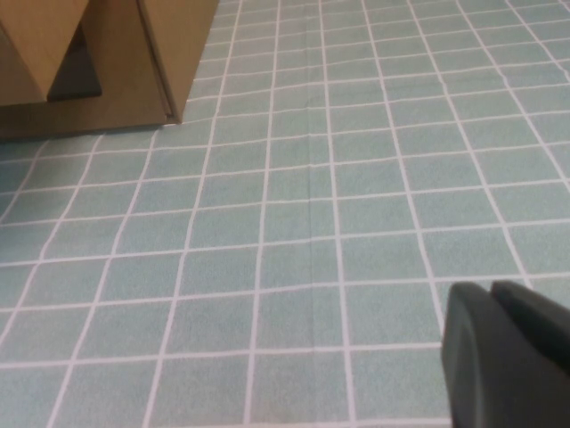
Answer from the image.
From the viewpoint of this photo, the surface at [135, 232] is 35.1 cm away.
Comparing the surface at [456, 292] and the surface at [563, 296], the more distant object is the surface at [563, 296].
Straight-line distance, the surface at [115, 67] to the surface at [563, 296]: 33.5 cm.
When the surface at [149, 386] and the surface at [203, 45] are compared by distance to the camera, the closer is the surface at [149, 386].
The camera depth at the surface at [115, 67] is 40.8 cm.
Measured from the camera, the surface at [283, 135] is 41.5 cm away.
Straight-line distance, the surface at [203, 45] to the surface at [149, 386]: 38.9 cm.
